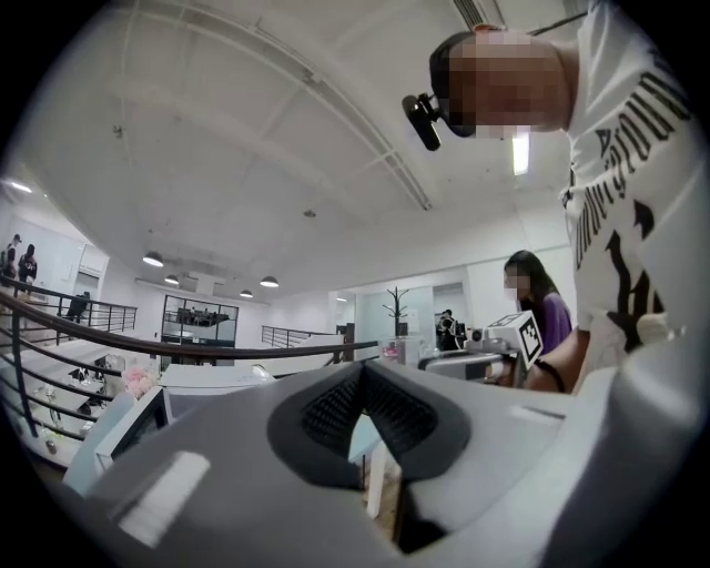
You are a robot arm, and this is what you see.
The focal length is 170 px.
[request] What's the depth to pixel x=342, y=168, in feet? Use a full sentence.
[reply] Along the camera's viewing axis, pixel x=342, y=168 is 8.0 ft out.
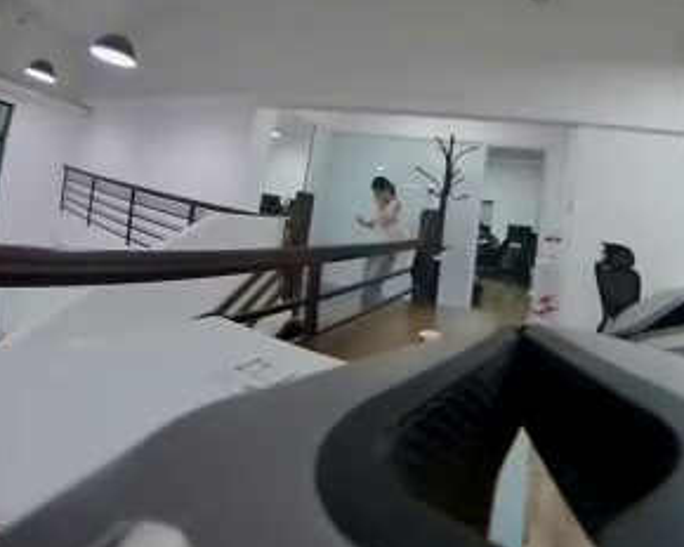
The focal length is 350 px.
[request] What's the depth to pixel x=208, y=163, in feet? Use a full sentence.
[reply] Along the camera's viewing axis, pixel x=208, y=163 is 15.9 ft out.
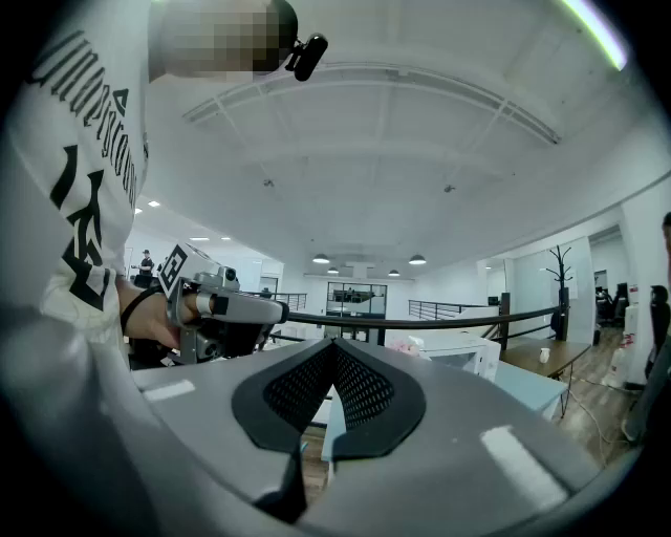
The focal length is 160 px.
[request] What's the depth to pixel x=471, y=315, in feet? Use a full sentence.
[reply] Along the camera's viewing axis, pixel x=471, y=315 is 8.4 ft out.
